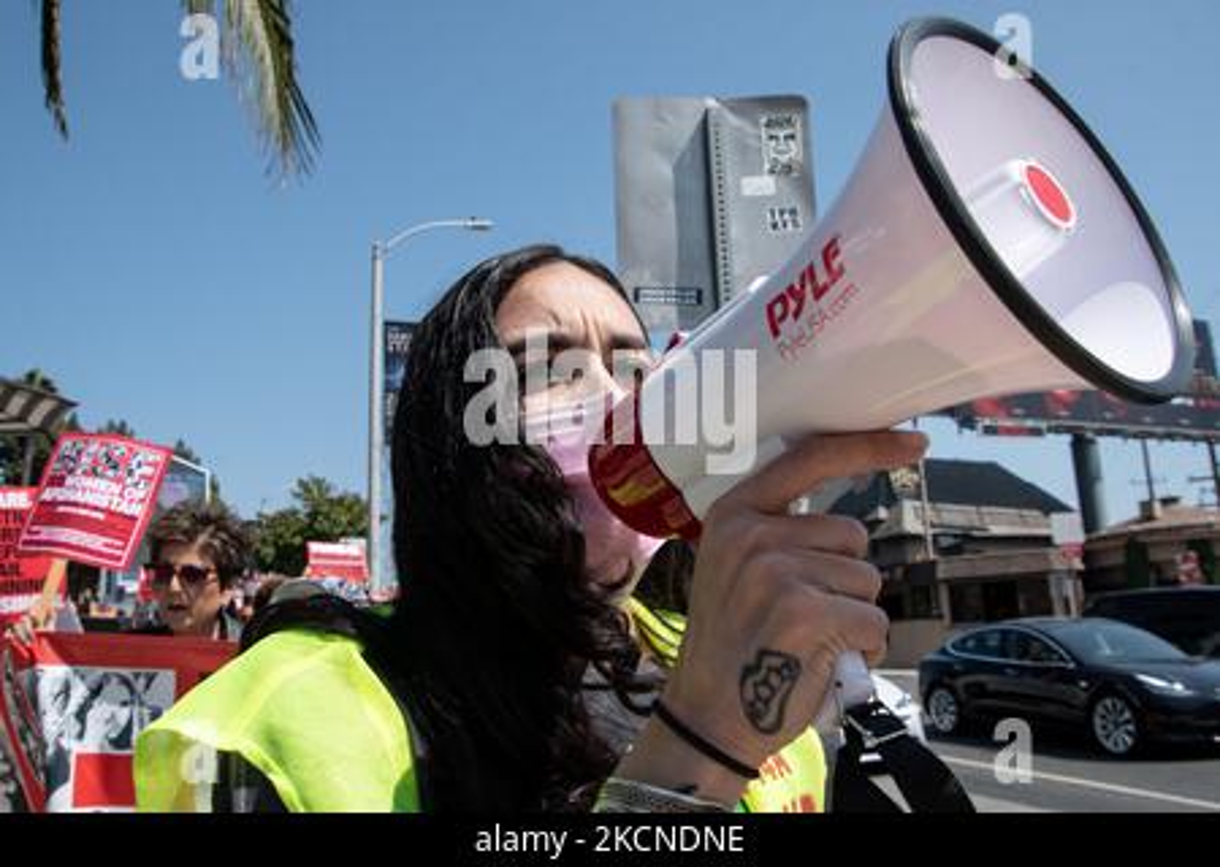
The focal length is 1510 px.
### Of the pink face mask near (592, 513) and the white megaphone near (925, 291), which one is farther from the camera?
The pink face mask

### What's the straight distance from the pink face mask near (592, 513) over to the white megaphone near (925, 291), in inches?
12.6 inches

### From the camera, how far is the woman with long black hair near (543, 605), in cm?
97.2 centimetres

